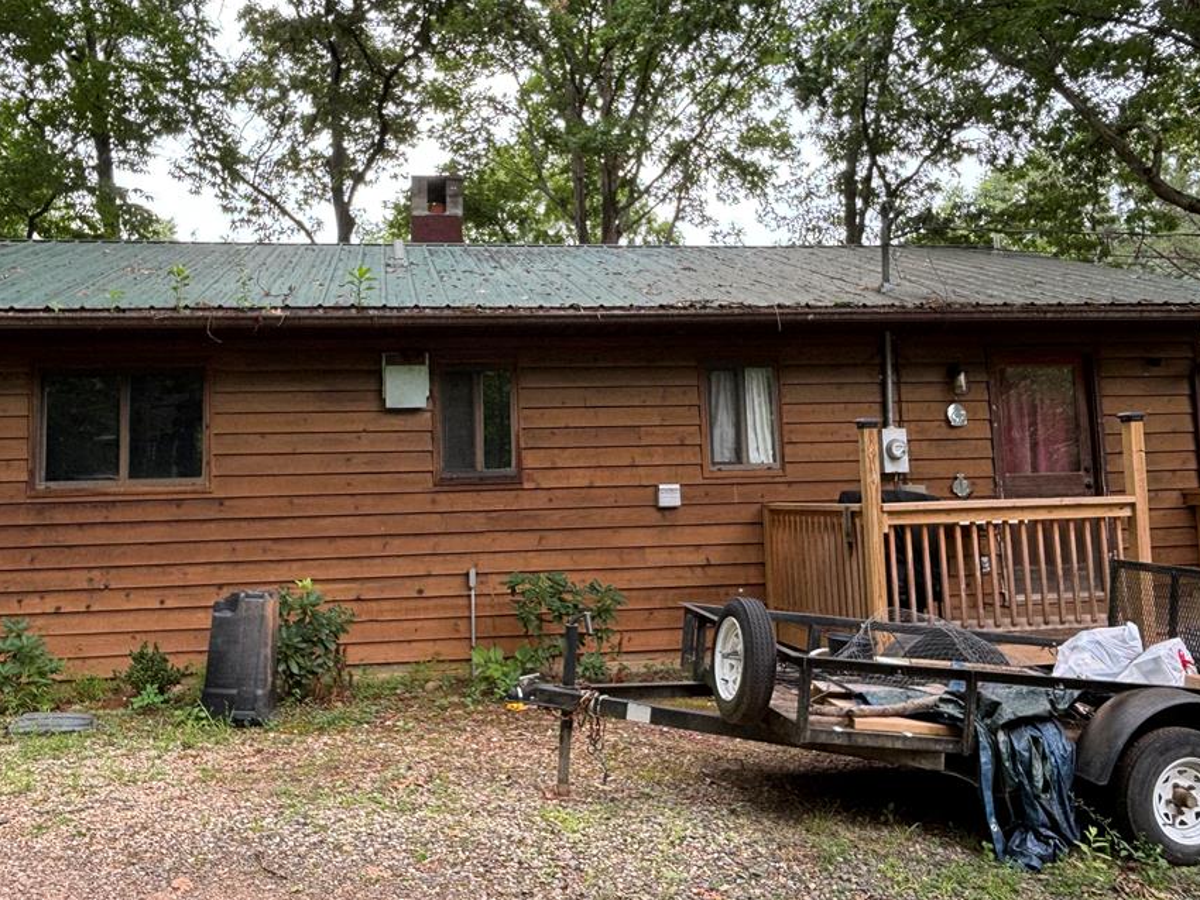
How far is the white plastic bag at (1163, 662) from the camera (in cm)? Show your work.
Opposite edges: (1121, 680), (1191, 653)
True size ≈ 31.6 cm
Size in the image = sqrt((1191 - 1121)^2 + (680 - 653)^2) = 75 px
Focal length ≈ 930 px
Distance from the camera = focal length * true size / size in the image = 930 * 31.6 / 75 = 391.8 cm
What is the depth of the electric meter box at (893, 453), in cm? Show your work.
Opposite edges: (894, 426), (896, 475)
True size ≈ 38.8 cm
Size in the image = sqrt((896 - 894)^2 + (475 - 426)^2) = 49 px
Distance from the camera = focal length * true size / size in the image = 930 * 38.8 / 49 = 736.4 cm
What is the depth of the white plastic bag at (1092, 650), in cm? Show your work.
Opposite edges: (1055, 661), (1144, 647)
True size ≈ 39.1 cm
Size in the image = sqrt((1144 - 1055)^2 + (661 - 647)^2) = 90 px
Distance from the camera = focal length * true size / size in the image = 930 * 39.1 / 90 = 404.0 cm
